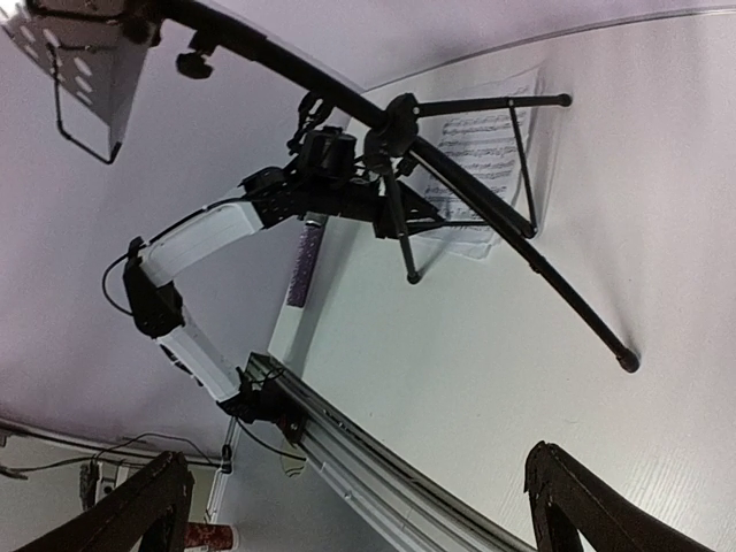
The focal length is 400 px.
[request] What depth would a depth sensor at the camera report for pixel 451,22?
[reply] Approximately 0.612m.
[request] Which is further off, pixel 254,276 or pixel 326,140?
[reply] Looks like pixel 254,276.
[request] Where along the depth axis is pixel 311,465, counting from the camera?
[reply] Roughly 0.660m.
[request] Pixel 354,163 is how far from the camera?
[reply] 0.532m or so.
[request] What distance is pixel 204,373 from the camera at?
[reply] Approximately 0.630m.
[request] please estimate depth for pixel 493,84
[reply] Estimated at 0.598m.
